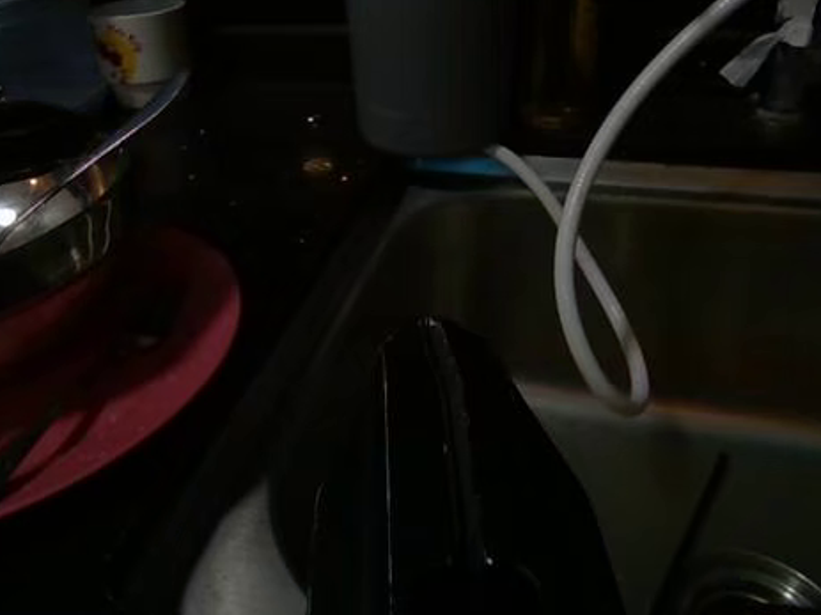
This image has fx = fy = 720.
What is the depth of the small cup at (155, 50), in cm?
61.1
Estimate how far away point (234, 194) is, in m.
0.474
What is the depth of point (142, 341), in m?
0.321
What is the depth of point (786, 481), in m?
0.499
